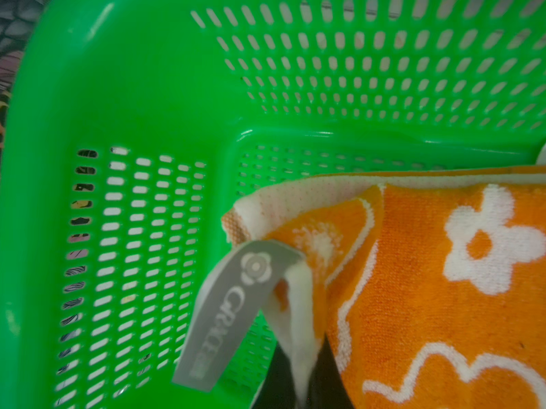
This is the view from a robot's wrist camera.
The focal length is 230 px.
- lateral and vertical gripper move to the orange flower-outlined towel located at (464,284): 3.2 inches right, 0.0 inches up
- required lateral move for the green plastic basket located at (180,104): left
- Tool tip up/down in camera frame to the green plastic basket: up
